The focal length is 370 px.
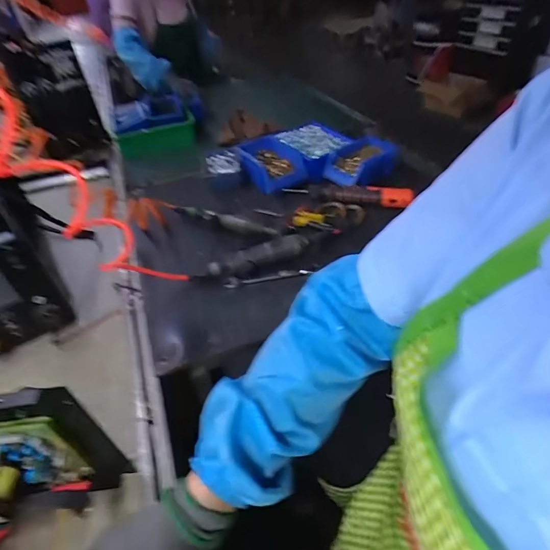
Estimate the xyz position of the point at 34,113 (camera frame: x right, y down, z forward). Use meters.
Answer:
(-0.682, -0.459, 1.049)

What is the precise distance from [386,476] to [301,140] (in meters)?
0.79

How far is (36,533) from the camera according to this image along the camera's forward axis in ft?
1.33

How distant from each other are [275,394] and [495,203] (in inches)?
8.64

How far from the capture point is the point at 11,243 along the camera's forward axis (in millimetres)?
527

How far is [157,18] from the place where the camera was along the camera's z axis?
54.42 inches

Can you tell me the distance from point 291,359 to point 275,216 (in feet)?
1.61

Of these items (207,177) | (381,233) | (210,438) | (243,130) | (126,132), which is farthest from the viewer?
(243,130)

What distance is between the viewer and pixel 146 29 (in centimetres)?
141.9

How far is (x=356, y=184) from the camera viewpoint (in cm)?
82.7

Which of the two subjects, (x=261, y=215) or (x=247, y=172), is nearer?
(x=261, y=215)

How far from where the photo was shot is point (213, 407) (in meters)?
0.33

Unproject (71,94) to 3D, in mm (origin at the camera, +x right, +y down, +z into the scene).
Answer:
(-614, -543, 1114)

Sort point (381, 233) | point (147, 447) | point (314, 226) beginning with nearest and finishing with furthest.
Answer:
point (381, 233), point (147, 447), point (314, 226)

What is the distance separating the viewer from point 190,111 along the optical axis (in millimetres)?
1368

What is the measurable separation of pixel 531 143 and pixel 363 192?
1.997 feet

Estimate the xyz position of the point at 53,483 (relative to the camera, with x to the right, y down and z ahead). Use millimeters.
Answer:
(-238, 225, 398)

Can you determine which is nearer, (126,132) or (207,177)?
(207,177)

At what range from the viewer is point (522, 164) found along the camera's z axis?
0.21 metres

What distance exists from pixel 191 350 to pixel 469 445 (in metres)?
0.44

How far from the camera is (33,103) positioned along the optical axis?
3.362 feet

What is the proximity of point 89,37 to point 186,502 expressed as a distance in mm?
2738

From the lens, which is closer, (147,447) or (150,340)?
(147,447)
